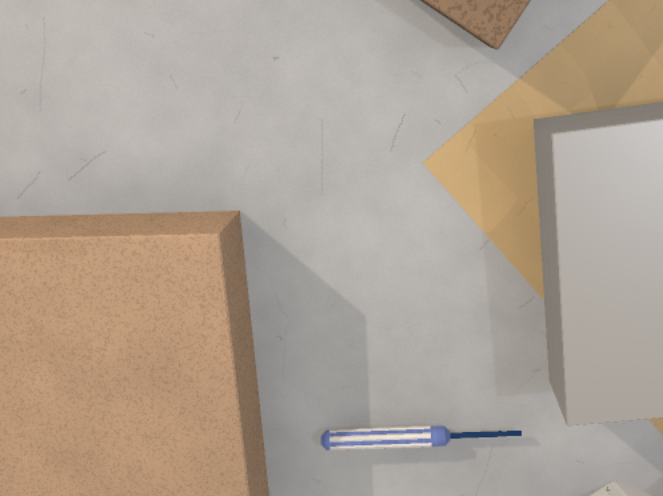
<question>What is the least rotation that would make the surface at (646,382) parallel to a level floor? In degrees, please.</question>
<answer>0°</answer>
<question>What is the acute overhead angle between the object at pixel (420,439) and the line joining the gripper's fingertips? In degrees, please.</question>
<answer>3°</answer>
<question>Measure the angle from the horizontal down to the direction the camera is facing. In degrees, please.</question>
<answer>71°</answer>
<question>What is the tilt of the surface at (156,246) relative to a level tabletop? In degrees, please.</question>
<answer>0°</answer>
